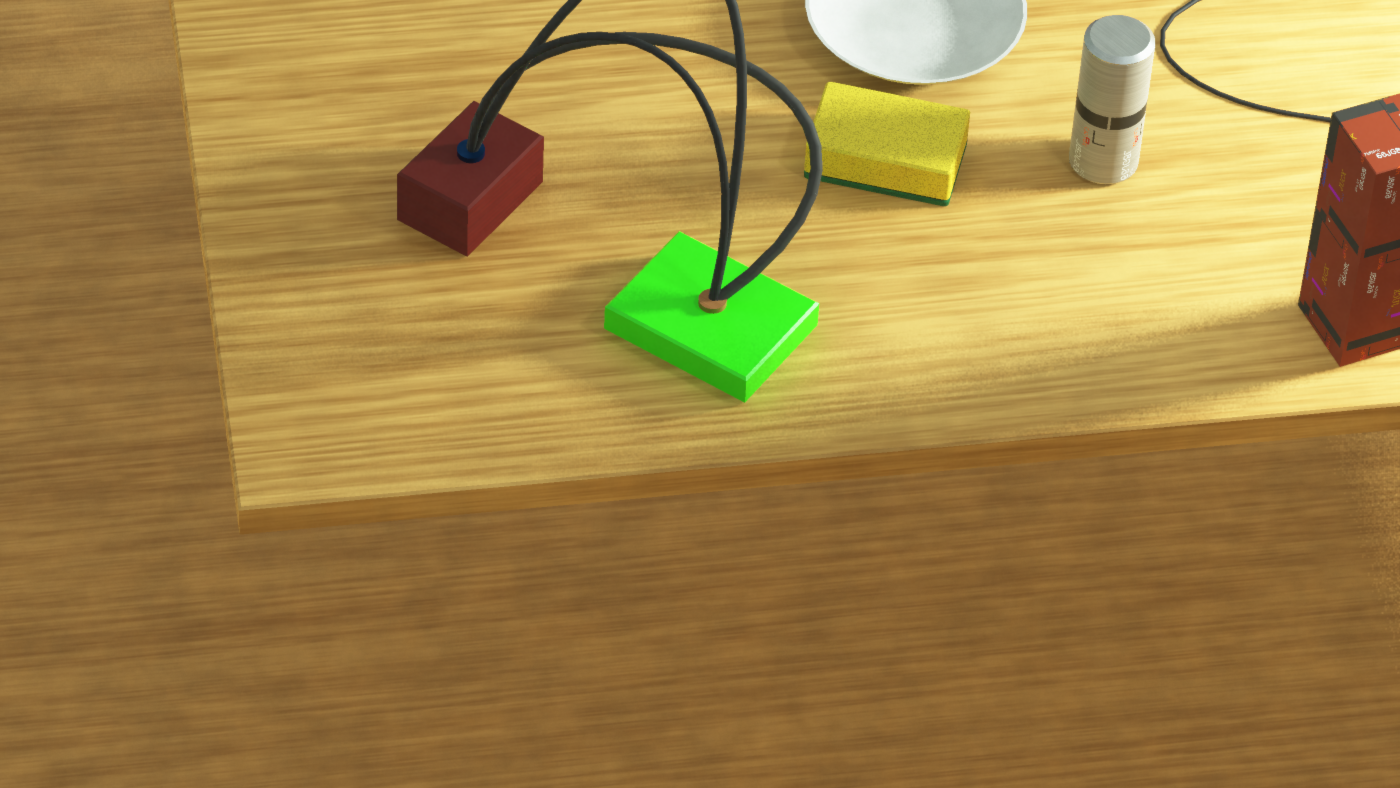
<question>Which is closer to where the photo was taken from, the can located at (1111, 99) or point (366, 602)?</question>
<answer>The can located at (1111, 99) is nearer.</answer>
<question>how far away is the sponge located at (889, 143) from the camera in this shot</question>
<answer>Estimated at 4.13 m.</answer>
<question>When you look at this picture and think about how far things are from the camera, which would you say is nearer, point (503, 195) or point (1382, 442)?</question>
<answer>The closer one is point (503, 195).</answer>
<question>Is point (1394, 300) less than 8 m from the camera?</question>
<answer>Yes.</answer>
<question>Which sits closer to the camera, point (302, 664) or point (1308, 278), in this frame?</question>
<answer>The nearer one is point (1308, 278).</answer>
